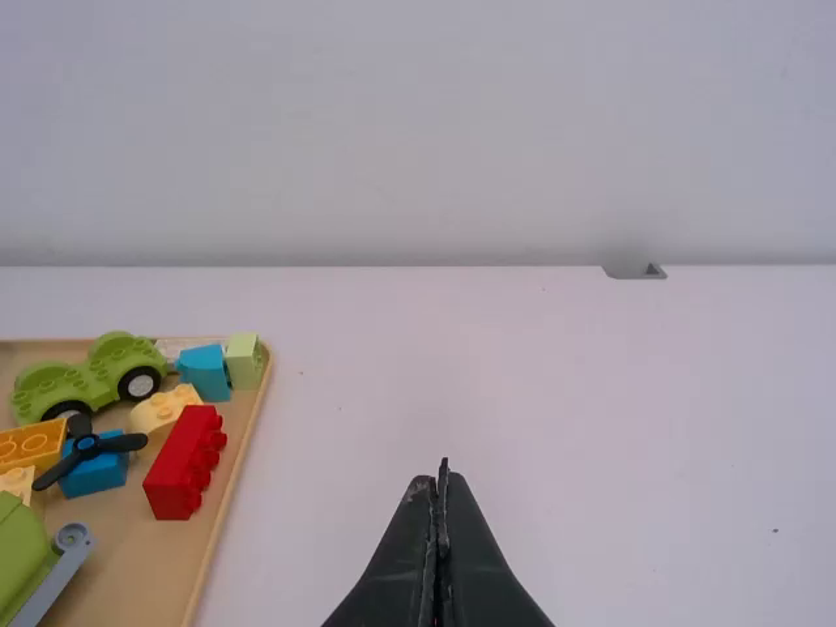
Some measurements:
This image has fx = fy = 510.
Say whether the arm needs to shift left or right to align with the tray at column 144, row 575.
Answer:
left
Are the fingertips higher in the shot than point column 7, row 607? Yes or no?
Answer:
Yes
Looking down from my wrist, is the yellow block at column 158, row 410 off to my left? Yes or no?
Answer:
Yes
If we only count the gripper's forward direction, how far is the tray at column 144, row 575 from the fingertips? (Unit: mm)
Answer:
110
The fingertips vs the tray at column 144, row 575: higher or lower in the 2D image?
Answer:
Higher
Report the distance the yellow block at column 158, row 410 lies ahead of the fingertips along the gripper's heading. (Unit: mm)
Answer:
205
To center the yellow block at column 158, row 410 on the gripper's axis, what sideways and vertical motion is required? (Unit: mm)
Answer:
left by 180, down by 130
